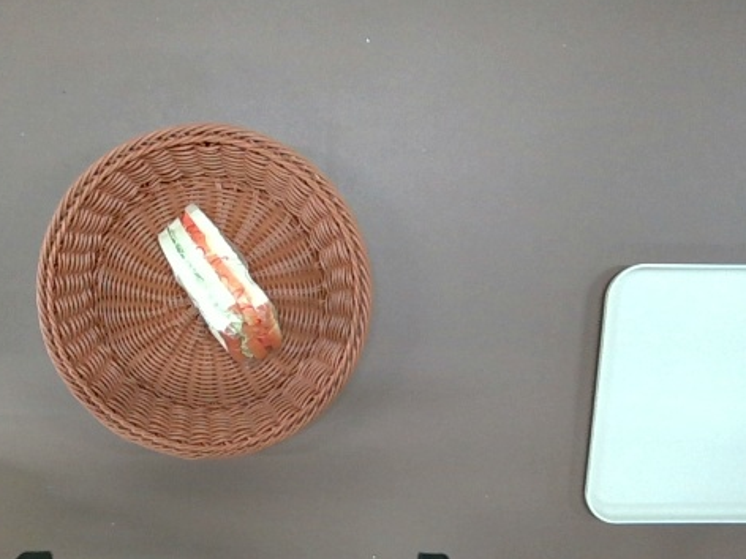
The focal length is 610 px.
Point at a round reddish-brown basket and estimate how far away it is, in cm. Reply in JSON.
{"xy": [98, 384], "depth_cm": 56.9}
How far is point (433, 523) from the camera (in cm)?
63.7
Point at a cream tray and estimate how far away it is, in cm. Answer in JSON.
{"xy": [700, 392], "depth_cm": 61.0}
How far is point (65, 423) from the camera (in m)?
0.616
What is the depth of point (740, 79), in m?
0.559
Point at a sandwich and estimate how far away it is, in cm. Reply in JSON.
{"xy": [218, 281], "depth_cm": 48.6}
